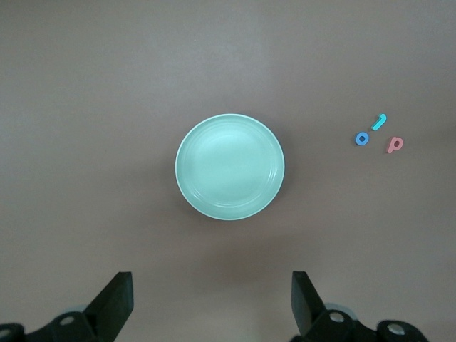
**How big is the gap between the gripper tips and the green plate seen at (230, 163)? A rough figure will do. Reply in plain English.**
That's about 0.36 m.

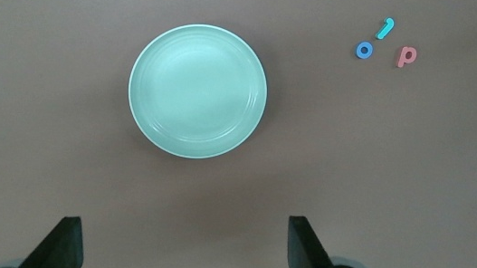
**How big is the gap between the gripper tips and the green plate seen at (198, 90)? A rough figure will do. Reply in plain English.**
That's about 0.36 m.

